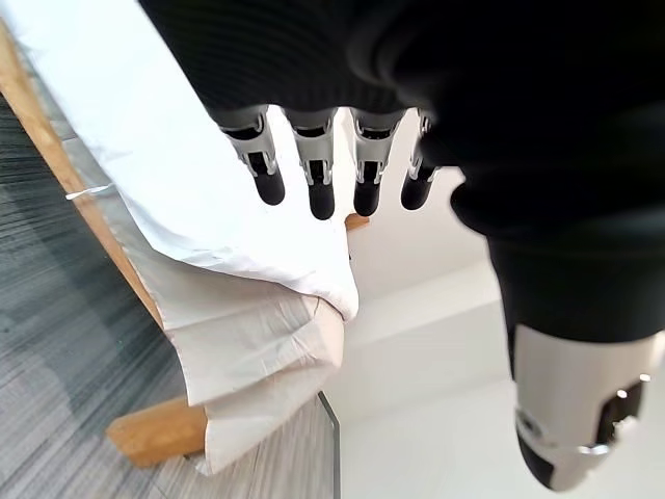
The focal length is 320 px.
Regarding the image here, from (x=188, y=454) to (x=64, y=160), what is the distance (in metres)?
0.64

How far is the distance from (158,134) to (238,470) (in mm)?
1044

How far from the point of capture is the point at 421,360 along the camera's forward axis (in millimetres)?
1877

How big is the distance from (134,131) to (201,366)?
1.344 ft

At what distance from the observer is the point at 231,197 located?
500 mm

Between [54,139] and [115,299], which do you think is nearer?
[54,139]

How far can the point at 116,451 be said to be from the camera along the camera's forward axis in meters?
0.70

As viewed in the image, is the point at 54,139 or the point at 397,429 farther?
the point at 397,429

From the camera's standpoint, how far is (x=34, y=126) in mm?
480

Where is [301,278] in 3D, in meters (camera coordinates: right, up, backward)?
(-0.067, -0.017, -0.571)

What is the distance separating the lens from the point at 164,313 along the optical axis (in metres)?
0.59

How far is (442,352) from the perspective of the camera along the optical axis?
1849 mm

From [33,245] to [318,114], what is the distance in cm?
88.3

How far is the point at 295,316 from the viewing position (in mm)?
614

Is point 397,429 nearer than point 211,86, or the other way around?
point 211,86

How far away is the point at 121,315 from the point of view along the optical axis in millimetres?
840

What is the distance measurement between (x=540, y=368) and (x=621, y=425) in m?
0.02

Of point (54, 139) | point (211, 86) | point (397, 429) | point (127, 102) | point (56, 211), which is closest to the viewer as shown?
point (211, 86)

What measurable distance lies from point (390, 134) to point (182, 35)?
7.9cm

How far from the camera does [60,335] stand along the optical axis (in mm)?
678

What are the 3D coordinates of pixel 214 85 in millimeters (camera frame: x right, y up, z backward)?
(-28, 41, -74)

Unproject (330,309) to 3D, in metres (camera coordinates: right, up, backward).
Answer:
(-0.019, -0.089, -0.699)

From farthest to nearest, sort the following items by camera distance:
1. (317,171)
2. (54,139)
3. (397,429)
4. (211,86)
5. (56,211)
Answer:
(397,429) → (56,211) → (54,139) → (317,171) → (211,86)
